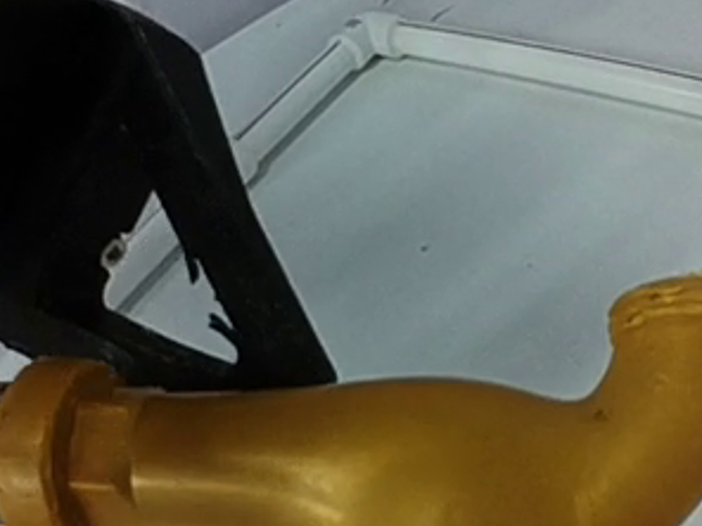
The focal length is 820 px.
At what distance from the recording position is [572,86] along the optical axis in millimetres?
522

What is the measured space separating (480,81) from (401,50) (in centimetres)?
7.2

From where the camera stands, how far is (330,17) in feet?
2.251

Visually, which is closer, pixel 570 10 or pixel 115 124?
pixel 115 124

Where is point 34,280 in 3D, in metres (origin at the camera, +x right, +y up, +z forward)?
(-0.059, -0.003, 0.146)

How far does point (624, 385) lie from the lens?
8.7 centimetres

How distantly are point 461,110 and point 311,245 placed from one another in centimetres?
14.4

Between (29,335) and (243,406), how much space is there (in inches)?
2.80

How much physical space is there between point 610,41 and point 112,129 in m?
0.491

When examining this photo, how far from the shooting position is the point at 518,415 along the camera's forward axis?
86mm

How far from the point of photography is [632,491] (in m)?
0.081

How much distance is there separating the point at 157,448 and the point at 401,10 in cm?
61.6

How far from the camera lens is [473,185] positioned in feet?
1.598

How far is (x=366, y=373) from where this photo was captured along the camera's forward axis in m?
0.413

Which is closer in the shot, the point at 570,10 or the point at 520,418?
the point at 520,418

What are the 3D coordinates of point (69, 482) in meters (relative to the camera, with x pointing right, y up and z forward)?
(-0.035, -0.027, 0.095)

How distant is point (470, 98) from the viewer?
54.9 cm

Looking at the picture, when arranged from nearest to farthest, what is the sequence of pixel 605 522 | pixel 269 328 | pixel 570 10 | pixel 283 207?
pixel 605 522 → pixel 269 328 → pixel 283 207 → pixel 570 10

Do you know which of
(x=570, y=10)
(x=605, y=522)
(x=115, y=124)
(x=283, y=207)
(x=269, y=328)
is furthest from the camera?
(x=570, y=10)

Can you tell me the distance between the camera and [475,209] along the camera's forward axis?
0.472 meters

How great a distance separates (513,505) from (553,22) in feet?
1.861

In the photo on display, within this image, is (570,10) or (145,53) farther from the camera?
(570,10)

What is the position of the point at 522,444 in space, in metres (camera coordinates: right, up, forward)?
(0.018, -0.019, 0.084)
